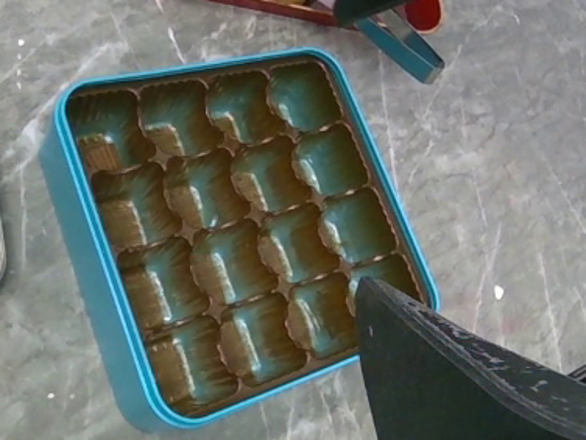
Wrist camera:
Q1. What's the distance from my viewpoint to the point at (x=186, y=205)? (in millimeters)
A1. about 390 mm

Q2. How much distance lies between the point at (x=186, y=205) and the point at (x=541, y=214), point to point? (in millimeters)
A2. about 306 mm

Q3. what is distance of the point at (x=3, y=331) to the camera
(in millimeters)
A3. about 332 mm

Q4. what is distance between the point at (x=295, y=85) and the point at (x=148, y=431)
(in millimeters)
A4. about 223 mm

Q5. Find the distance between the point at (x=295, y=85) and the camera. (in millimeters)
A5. about 424 mm

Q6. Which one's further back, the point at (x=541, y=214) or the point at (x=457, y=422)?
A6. the point at (x=541, y=214)

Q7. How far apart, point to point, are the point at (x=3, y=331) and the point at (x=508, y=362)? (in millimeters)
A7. about 295 mm

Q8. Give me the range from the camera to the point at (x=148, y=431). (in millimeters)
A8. about 352 mm

